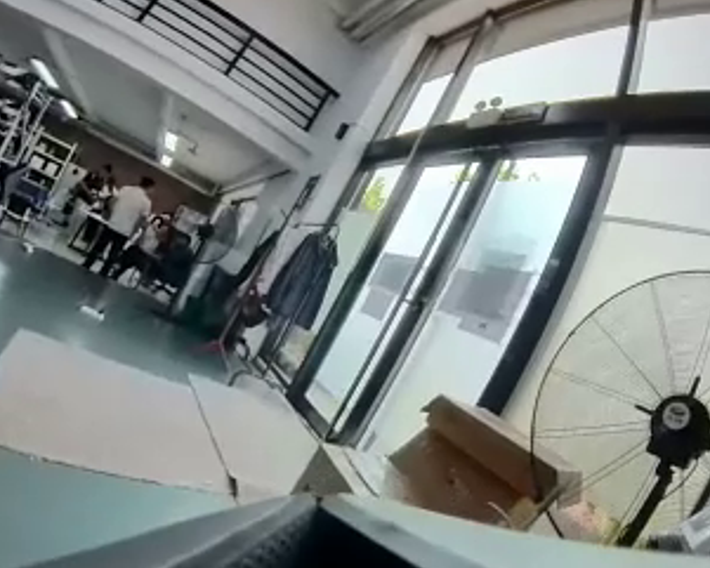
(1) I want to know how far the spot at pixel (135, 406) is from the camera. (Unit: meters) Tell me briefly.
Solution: 1.50 metres from the camera.
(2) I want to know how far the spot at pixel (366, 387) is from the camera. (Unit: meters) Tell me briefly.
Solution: 2.34 metres from the camera.
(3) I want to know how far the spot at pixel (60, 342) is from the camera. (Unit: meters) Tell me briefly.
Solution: 1.61 metres from the camera.
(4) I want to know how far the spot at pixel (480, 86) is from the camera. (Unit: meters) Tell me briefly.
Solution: 3.16 metres from the camera.
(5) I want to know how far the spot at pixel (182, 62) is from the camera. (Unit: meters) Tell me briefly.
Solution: 3.56 metres from the camera.
